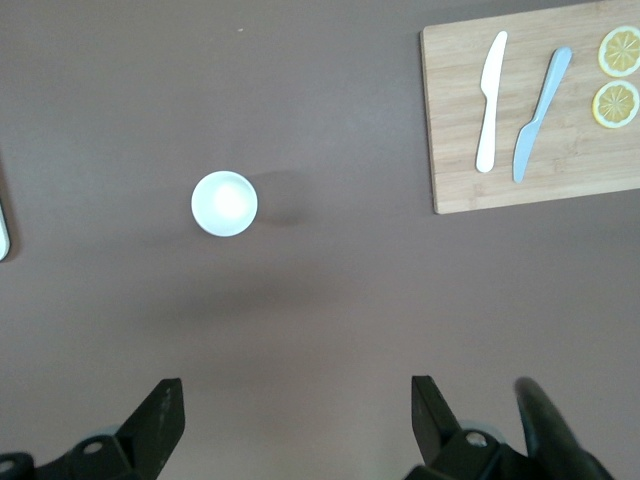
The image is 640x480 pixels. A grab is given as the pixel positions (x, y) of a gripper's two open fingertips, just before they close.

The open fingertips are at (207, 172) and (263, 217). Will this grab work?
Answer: Yes

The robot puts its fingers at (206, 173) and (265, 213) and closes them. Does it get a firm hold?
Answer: Yes

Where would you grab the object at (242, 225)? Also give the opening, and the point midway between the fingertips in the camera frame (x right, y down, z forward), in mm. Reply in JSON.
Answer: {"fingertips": [[219, 167], [244, 234]], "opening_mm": 90, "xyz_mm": [-114, -50, 491]}

